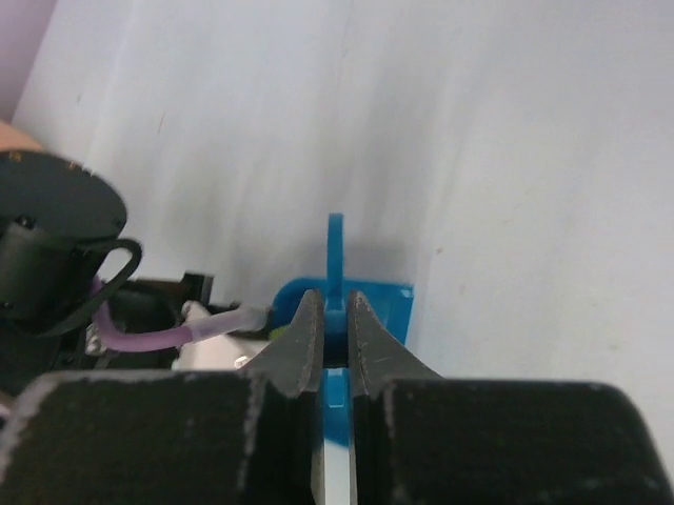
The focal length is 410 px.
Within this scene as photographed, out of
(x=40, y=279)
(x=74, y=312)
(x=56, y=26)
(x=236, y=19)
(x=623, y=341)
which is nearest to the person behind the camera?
(x=40, y=279)

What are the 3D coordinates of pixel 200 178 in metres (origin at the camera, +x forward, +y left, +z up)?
(0.444, 0.147, 0.076)

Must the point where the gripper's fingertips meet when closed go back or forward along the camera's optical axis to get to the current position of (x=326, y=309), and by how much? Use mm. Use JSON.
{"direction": "back", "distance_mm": 27}

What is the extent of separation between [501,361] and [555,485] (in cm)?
31.7

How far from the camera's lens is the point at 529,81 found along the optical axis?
0.351 m

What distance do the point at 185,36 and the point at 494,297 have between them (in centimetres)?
45.2

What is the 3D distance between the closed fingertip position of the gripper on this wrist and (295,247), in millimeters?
247

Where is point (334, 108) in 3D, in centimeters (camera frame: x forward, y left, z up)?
(40.7, 0.4, 13.8)

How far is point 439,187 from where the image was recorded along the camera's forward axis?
1.176 ft

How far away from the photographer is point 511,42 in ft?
1.192

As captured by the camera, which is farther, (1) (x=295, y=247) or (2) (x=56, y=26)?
(2) (x=56, y=26)

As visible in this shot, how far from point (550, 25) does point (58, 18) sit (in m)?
0.628

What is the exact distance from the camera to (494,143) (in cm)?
35.1

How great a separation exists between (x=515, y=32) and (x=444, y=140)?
0.376 feet

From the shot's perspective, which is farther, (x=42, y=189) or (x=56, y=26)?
(x=56, y=26)

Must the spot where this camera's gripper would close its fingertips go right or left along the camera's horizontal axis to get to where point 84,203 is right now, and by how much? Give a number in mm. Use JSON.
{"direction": "left", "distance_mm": 111}

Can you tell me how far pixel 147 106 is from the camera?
0.489 m

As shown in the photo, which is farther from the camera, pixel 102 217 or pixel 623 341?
pixel 623 341

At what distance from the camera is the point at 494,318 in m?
0.326

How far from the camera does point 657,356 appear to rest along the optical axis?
288mm

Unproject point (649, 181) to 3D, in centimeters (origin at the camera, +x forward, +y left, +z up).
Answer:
(30.8, -23.5, 5.1)

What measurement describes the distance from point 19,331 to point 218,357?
8.8 cm

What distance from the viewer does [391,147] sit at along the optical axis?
380 millimetres

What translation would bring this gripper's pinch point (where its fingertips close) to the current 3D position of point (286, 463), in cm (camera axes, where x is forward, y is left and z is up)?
(-10.0, 0.5, -0.9)

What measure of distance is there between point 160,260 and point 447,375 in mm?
311

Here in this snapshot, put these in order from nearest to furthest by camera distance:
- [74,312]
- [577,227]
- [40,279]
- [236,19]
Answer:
[40,279], [74,312], [577,227], [236,19]

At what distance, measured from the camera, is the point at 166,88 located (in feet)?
1.589
